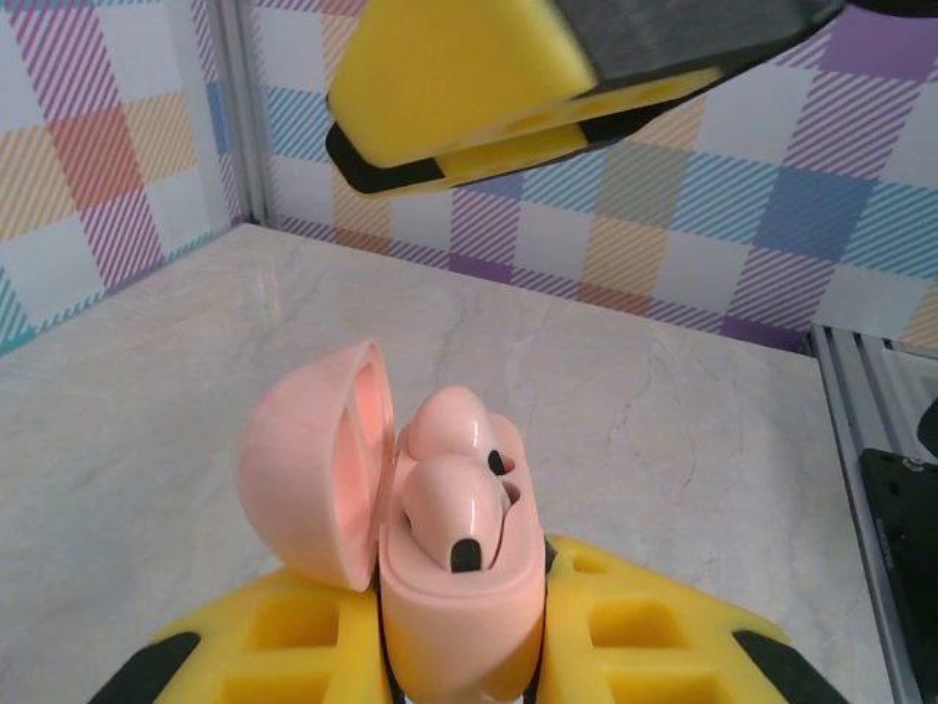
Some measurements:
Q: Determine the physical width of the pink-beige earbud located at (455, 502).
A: The real width of the pink-beige earbud located at (455, 502) is roughly 12 millimetres.
